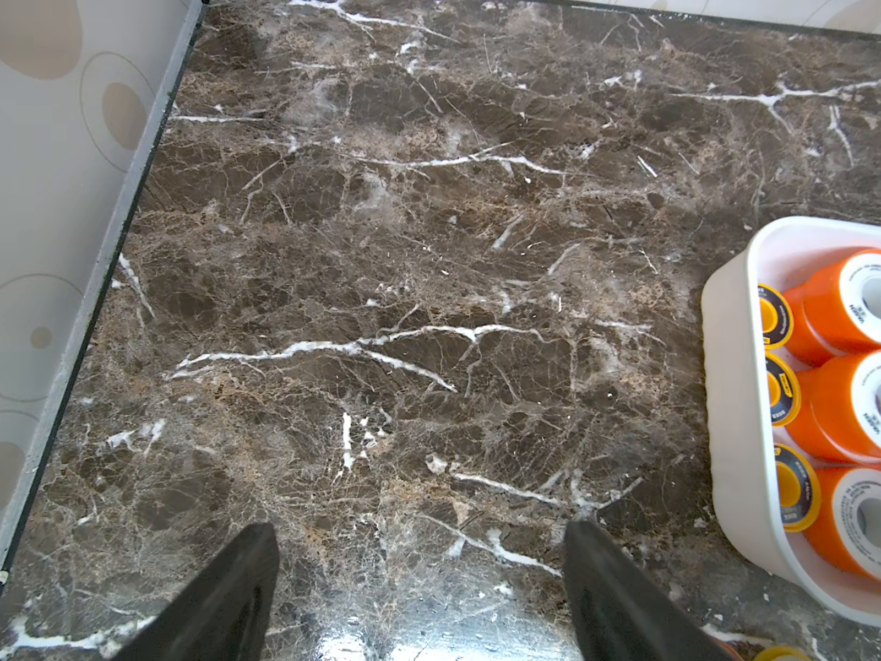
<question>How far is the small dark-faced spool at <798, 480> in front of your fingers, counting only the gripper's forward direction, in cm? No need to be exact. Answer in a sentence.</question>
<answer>Ignoring sideways offset, the small dark-faced spool at <798, 480> is ahead of the fingertips along the gripper's axis by 13cm.</answer>
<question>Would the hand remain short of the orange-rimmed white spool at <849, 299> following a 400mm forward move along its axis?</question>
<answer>no</answer>
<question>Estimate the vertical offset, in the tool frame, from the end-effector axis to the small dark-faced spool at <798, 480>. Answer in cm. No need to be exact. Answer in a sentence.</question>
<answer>The gripper's vertical error to the small dark-faced spool at <798, 480>, expressed in its own frame, is 12cm down.</answer>
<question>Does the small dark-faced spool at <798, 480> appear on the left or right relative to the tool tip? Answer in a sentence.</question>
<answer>From the hand's current position, the small dark-faced spool at <798, 480> is to the right.</answer>
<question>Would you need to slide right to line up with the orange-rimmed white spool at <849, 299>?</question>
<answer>yes</answer>
